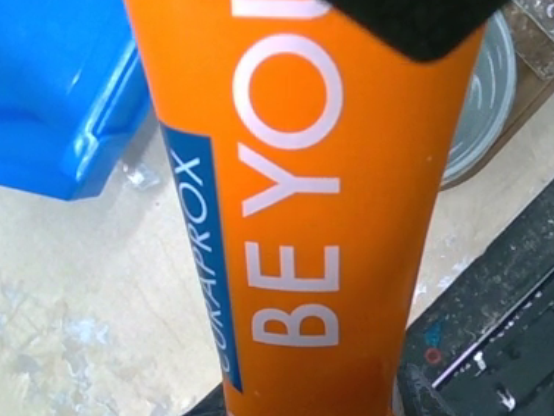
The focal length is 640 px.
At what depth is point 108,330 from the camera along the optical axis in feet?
1.38

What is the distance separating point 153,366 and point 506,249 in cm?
23.5

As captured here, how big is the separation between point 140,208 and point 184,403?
0.13m

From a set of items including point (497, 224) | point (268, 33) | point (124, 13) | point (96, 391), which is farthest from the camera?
point (96, 391)

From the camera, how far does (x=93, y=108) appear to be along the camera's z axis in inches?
13.62

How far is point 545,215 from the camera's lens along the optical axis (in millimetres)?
355

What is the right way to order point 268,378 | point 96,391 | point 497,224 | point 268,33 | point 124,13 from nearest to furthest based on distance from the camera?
point 268,33
point 268,378
point 497,224
point 124,13
point 96,391

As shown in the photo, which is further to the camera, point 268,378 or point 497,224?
point 497,224

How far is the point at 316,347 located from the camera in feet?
0.23

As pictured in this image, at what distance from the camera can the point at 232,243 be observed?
63 millimetres

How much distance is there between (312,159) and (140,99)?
31.6 cm

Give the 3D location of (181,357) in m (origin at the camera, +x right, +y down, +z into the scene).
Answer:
(-0.060, 0.096, 0.411)

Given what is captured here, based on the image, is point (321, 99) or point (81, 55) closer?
point (321, 99)

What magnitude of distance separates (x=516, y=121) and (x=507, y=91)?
0.10 m

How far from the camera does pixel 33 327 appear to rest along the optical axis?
1.425 ft

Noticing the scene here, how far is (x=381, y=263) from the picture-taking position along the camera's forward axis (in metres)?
0.06

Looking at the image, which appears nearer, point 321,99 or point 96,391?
point 321,99

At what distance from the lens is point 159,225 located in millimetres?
405

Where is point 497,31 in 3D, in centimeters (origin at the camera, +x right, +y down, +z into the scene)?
(8.5, -6.8, 24.2)

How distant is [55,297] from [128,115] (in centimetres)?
14.3

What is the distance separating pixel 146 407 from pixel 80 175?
0.536 feet

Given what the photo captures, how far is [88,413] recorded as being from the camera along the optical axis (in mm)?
432

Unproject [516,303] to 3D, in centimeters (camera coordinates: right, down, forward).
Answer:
(14.1, 5.6, 35.7)
